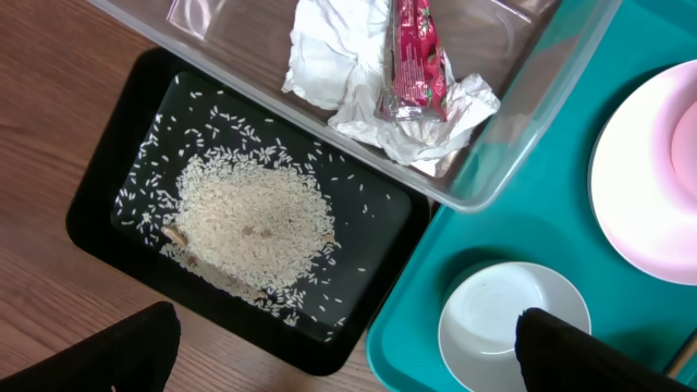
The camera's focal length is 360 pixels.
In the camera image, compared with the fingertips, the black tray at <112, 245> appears higher.
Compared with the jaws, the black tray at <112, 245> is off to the left.
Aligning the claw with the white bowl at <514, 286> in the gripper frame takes 15.1 centimeters right and 14.3 centimeters down.
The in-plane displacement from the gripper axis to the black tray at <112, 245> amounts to 22.3 centimeters left and 11.3 centimeters down.
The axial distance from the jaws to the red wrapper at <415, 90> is 19.4 centimeters.
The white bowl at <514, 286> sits 27.7 centimeters from the gripper's fingertips.
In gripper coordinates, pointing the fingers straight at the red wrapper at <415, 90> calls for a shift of 4.8 centimeters right and 2.8 centimeters up.
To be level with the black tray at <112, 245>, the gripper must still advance 20.4 centimeters.
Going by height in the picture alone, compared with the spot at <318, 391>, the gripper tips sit higher.
